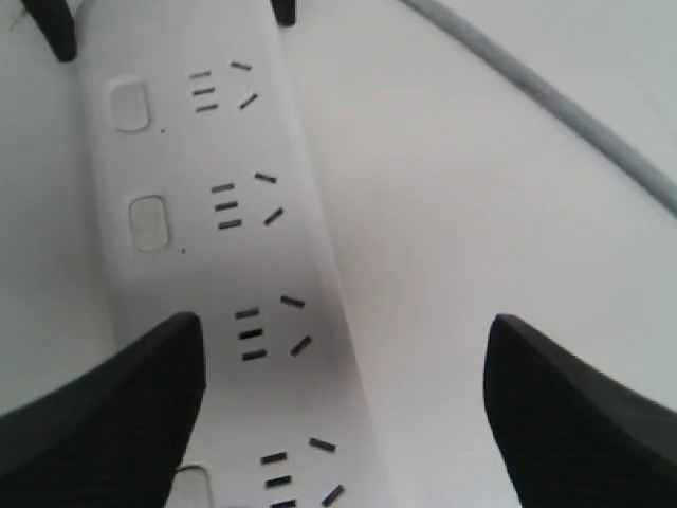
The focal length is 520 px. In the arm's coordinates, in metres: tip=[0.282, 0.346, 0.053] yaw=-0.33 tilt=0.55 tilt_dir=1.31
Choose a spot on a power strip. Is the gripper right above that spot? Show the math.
Power strip: at (213, 224)
Going straight down, the gripper lands at: (345, 369)
Offset right in the image ≈ -0.043 m
Offset up in the image ≈ 0.045 m
Image right, in the arm's axes = (cos(yaw), sin(yaw)) = (cos(-0.33), sin(-0.33)) = (0.946, -0.324)
Image up, in the arm's axes = (-sin(yaw), cos(yaw)) = (0.324, 0.946)
Move = offset right * image right + offset up * image up = -0.043 * (0.946, -0.324) + 0.045 * (0.324, 0.946) = (-0.026, 0.057) m
New position = tip + move = (0.282, 0.346) + (-0.026, 0.057) = (0.256, 0.403) m
Length of the move = sqrt((-0.026)^2 + 0.057^2) = 0.063 m
Lined up (within 0.02 m)? 0.063 >= 0.02, so no
